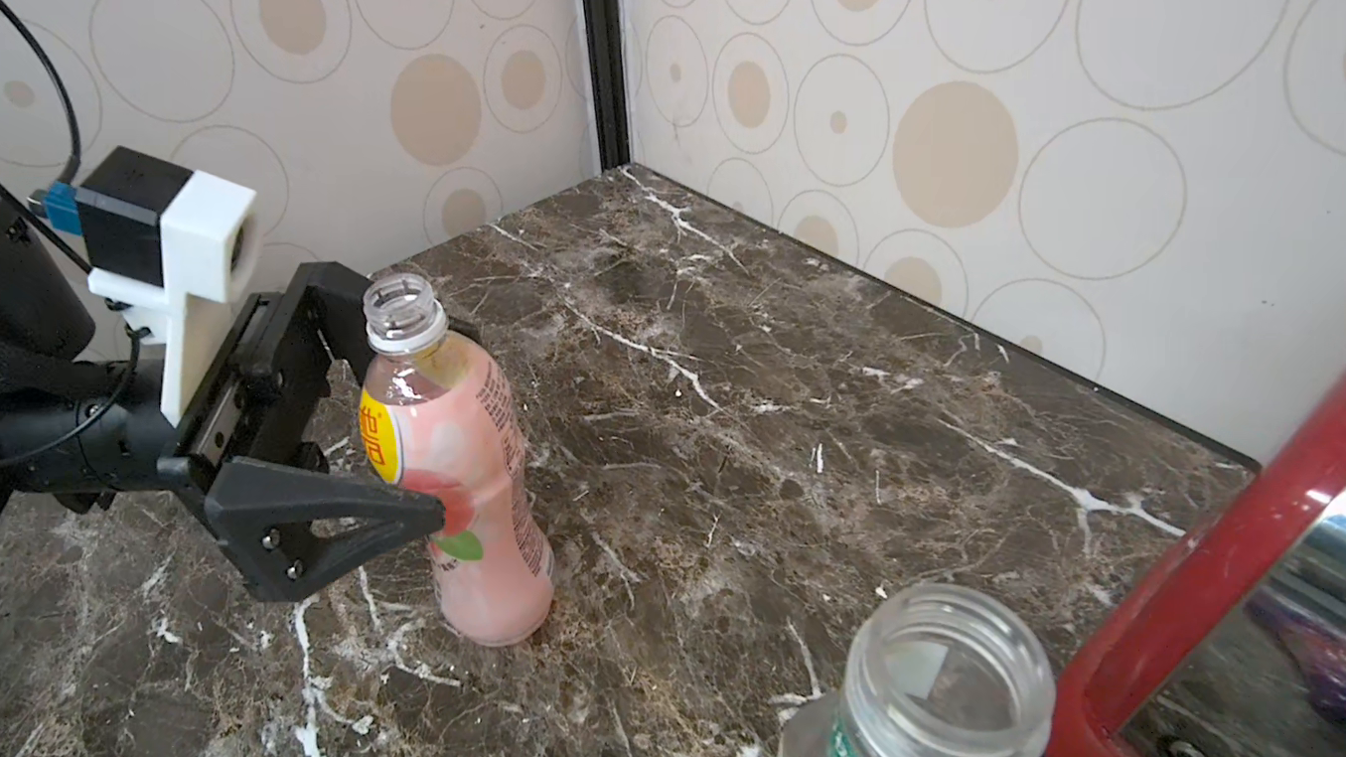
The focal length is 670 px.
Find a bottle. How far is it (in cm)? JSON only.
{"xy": [444, 440], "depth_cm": 28.2}
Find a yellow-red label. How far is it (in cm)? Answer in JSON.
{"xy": [377, 419], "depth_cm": 28.0}
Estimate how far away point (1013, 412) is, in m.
0.471
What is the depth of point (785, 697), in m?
0.350
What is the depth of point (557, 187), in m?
0.869
